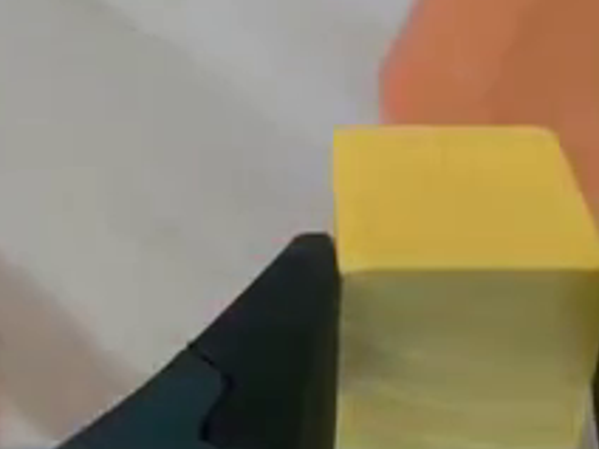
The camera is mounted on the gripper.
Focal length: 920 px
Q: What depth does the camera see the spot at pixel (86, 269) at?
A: Approximately 12.4 inches.
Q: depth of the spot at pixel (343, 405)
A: Roughly 4.2 inches from the viewpoint.
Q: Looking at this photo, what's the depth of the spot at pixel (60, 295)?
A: I'd say 12.6 inches.
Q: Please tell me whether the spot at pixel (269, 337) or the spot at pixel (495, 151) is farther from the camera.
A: The spot at pixel (495, 151) is further.
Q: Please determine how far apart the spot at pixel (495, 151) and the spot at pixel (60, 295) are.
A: Roughly 9.2 inches in a straight line.
